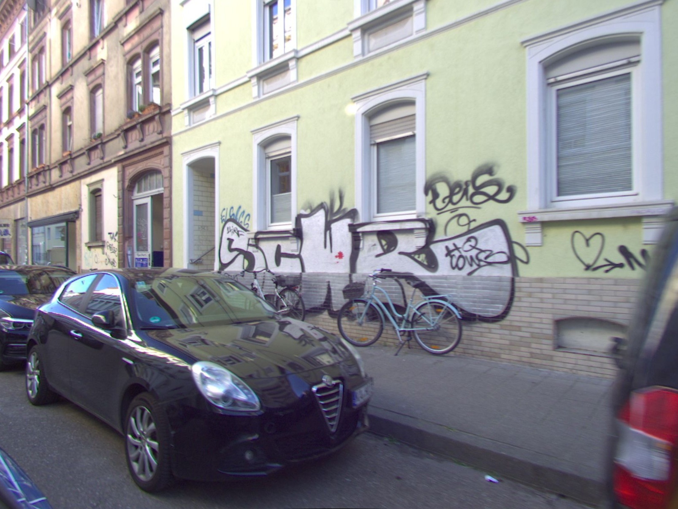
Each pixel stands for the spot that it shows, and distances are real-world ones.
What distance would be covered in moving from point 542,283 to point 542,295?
0.13 m

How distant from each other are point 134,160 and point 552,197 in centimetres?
1120

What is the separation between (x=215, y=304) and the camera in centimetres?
490

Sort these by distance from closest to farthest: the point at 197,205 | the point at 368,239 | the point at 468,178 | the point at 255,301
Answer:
the point at 255,301 → the point at 468,178 → the point at 368,239 → the point at 197,205

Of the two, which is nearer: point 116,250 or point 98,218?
point 116,250

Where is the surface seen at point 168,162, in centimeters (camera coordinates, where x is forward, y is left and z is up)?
(1093, 442, 231)

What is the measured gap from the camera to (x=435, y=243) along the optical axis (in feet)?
19.6

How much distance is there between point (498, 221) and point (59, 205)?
57.5 ft

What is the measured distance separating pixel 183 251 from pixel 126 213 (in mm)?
3646

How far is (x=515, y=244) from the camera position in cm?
526

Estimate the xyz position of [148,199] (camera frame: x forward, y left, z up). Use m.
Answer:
(12.20, 5.48, 1.55)

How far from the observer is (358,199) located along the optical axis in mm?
6879

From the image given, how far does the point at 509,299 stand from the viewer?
17.2 feet

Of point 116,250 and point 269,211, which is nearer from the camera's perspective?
point 269,211

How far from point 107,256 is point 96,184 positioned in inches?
99.5

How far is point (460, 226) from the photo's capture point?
5.72 m

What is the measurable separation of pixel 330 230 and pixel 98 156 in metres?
10.9

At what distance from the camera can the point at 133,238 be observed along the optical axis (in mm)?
12900

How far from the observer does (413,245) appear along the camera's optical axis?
6.20 metres

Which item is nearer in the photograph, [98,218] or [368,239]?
[368,239]

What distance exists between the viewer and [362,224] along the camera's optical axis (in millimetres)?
6754

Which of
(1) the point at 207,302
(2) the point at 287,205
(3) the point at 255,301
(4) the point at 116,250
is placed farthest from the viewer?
(4) the point at 116,250

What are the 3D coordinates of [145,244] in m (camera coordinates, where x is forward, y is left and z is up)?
(13.32, 6.09, 0.31)
